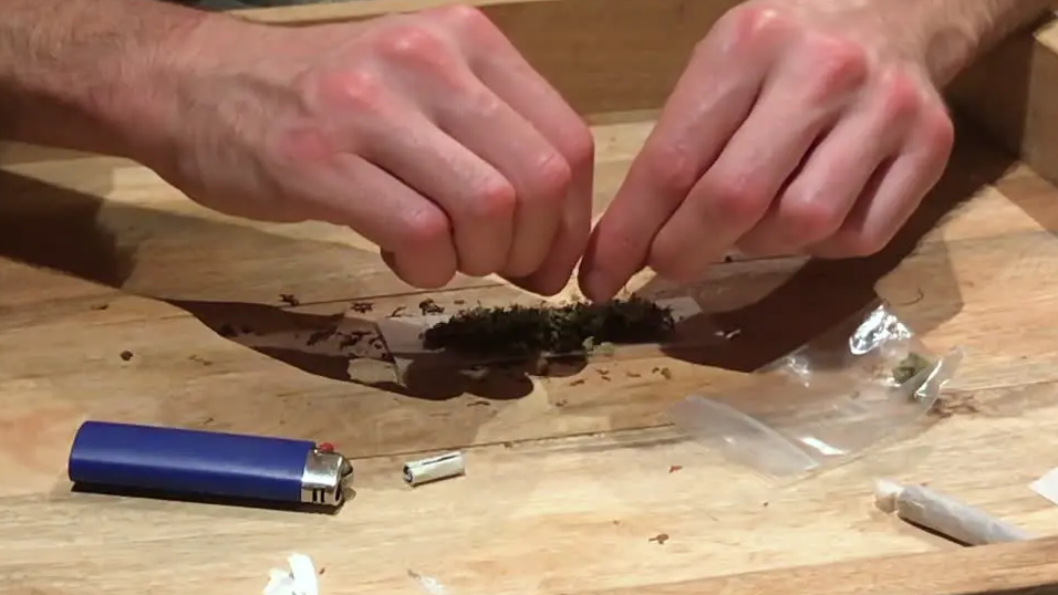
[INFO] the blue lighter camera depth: 612mm
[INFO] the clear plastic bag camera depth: 669mm
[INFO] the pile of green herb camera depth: 696mm
